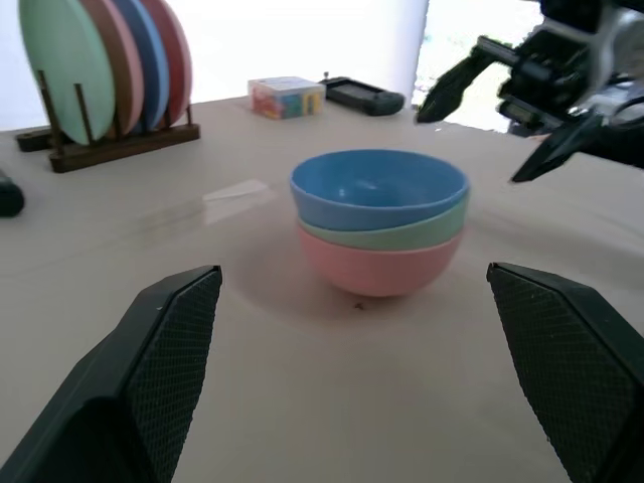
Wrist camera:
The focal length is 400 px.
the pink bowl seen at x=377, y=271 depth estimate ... 26.2 cm.
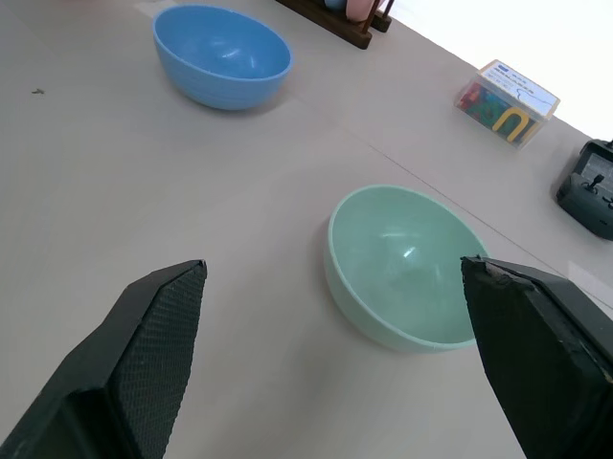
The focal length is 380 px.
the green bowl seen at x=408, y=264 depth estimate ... 31.2 cm.
